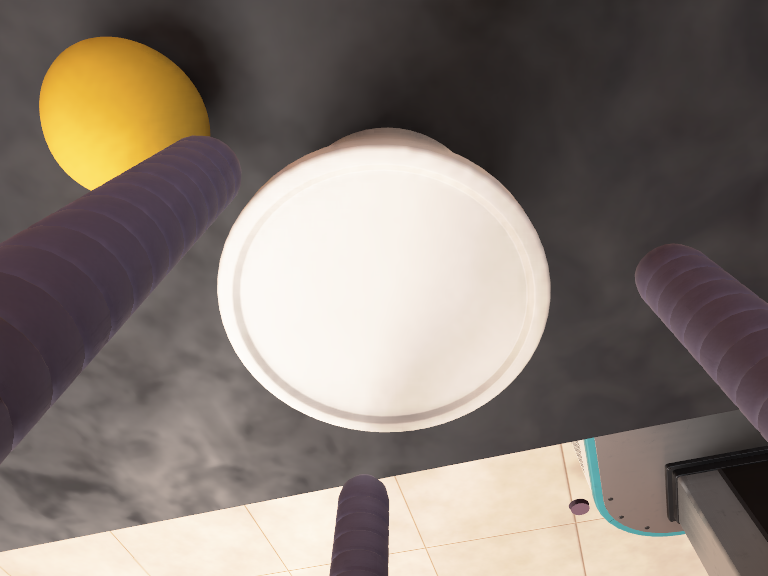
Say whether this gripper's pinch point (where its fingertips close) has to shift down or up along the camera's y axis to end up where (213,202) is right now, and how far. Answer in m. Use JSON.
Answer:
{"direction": "up", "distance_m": 0.026}

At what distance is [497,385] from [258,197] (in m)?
0.099

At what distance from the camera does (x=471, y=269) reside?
5.89 inches

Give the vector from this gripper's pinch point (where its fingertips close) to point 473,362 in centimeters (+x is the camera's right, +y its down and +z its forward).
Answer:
(2.2, 1.5, 2.6)

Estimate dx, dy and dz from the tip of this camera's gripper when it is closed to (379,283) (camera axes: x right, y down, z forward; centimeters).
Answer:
(-1.0, -1.1, 1.2)

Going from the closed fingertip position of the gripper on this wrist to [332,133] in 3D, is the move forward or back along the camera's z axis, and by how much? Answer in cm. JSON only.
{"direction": "forward", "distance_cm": 6.2}

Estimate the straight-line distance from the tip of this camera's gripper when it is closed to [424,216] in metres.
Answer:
0.031

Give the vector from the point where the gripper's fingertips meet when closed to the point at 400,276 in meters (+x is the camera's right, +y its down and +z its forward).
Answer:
(-0.003, -0.014, 0.011)

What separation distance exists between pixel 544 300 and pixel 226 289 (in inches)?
3.86

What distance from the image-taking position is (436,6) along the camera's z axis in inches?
7.08

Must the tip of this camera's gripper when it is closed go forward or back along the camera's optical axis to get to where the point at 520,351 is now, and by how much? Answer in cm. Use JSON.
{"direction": "forward", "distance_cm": 2.2}

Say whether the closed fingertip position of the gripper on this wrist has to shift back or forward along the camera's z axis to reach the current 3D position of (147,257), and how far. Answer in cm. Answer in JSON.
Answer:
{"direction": "back", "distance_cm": 7.0}

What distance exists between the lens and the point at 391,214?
0.142 m

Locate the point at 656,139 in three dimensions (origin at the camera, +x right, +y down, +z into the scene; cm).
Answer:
(11.1, -6.0, 20.1)

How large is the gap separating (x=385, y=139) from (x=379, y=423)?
10.0 centimetres

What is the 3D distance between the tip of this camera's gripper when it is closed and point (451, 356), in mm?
32

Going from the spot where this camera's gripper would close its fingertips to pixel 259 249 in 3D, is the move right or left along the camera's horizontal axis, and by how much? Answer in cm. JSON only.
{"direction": "left", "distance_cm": 4.5}

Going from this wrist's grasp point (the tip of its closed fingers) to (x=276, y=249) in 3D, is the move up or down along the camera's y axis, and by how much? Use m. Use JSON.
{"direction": "up", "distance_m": 0.022}

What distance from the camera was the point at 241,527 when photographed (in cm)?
131.4

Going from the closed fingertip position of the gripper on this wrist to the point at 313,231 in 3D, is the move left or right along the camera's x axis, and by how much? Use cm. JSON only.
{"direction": "left", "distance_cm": 2.9}
